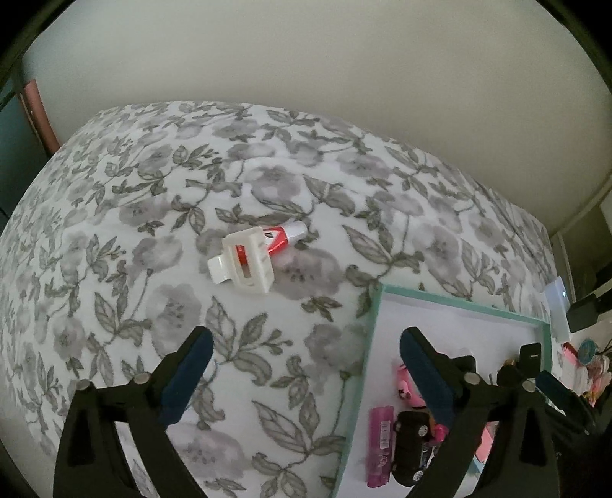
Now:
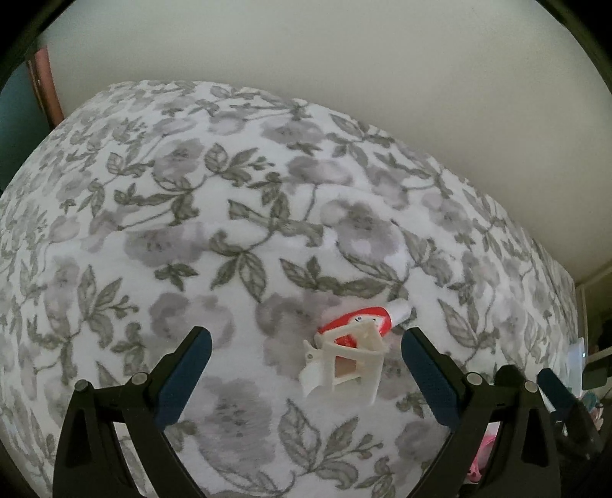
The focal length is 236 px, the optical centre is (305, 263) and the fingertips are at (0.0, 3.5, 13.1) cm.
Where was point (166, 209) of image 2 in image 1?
[147, 191]
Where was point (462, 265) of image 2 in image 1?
[364, 197]
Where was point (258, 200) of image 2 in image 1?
[205, 176]
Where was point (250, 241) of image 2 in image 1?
[195, 199]
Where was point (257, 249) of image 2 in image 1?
[201, 204]
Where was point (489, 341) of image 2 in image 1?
[410, 262]
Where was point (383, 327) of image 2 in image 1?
[278, 238]
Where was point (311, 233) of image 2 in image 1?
[234, 187]
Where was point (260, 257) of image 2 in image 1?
[202, 209]
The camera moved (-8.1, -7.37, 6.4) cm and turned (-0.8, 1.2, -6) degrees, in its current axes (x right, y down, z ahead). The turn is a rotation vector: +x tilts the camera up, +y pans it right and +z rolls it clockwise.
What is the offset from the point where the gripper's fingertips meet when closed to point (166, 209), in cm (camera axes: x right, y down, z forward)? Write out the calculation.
In image 1: (147, 191)
Lens distortion: too large to triangulate
Depth by eye: about 18.6 cm
Right of the camera: about -12.7 cm
Down from the camera: about -5.0 cm
Offset = (right, down, depth) - fingertips = (-12.7, -5.0, 18.6) - (0.0, 3.5, 13.1) = (-12.7, -8.5, 5.5) cm
Would the fingertips close on that exact spot? no
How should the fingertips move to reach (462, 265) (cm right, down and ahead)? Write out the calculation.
In image 1: (364, 197)
Lens distortion: too large to triangulate
Depth by eye: about 19.0 cm
Right of the camera: about 15.1 cm
Down from the camera: about 0.2 cm
Offset = (right, down, depth) - fingertips = (15.1, 0.2, 19.0) - (0.0, 3.5, 13.1) = (15.1, -3.3, 5.9) cm
Would the fingertips close on that exact spot? no
